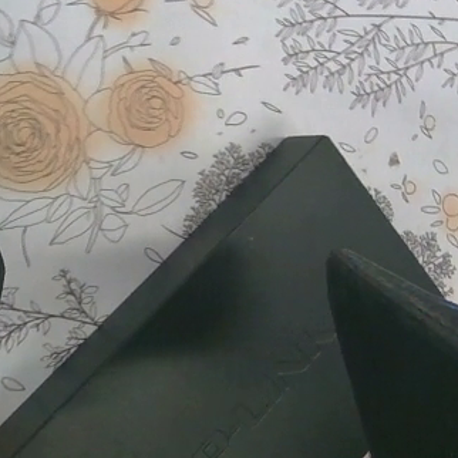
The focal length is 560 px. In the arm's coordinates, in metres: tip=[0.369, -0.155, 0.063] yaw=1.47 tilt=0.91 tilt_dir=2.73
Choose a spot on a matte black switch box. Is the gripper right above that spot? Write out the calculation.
Matte black switch box: pixel (202, 416)
Going straight down, the gripper lands at: (117, 244)
Gap right in the picture ≈ 0.015 m
Gap up in the picture ≈ -0.045 m
Picture right, in the arm's axes = (cos(yaw), sin(yaw)) = (cos(1.47), sin(1.47)) = (0.101, 0.995)
Picture up, in the arm's axes = (-sin(yaw), cos(yaw)) = (-0.995, 0.101)
Move = gap right · picture right + gap up · picture up = 0.015 · (0.101, 0.995) + (-0.045) · (-0.995, 0.101) = (0.046, 0.010) m
New position = tip + move = (0.369, -0.155) + (0.046, 0.010) = (0.415, -0.145) m
Distance to move = √(0.046² + 0.010²) = 0.047 m
Lined up (within 0.02 m)? 0.047 ≥ 0.02, so no
